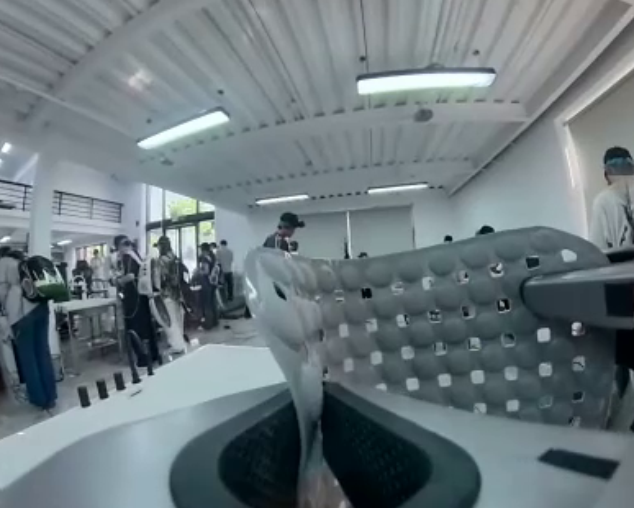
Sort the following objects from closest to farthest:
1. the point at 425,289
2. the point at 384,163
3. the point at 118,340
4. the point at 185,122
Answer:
the point at 425,289
the point at 185,122
the point at 118,340
the point at 384,163

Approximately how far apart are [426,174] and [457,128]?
1488 millimetres

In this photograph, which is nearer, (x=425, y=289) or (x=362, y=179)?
(x=425, y=289)

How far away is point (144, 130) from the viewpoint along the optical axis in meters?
2.513

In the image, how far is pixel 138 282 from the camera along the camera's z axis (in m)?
2.377

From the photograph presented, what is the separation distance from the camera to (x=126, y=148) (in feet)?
9.184

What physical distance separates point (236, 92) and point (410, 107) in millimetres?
1897

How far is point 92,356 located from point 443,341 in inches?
157.96

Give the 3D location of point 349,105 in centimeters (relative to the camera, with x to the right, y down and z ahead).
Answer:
(37.3, -168.4, 256.8)

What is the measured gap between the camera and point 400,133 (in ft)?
10.701

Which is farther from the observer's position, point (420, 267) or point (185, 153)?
point (185, 153)

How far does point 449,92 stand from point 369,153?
5.820 ft

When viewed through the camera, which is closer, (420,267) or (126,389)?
(420,267)

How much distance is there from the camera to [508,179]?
10.592 ft

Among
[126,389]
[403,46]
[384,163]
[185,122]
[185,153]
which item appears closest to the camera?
[126,389]

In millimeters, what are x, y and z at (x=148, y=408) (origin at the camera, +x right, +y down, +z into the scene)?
(-719, 660, 828)

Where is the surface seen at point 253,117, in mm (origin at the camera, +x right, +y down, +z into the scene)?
(-746, -1615, 2665)

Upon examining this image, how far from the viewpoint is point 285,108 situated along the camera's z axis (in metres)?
2.576

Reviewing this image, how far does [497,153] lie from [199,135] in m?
4.314

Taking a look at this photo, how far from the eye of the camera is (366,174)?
4.675 metres

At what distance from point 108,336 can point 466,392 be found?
4.037 metres

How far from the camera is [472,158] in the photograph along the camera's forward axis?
13.245 feet

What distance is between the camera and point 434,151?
3.846m
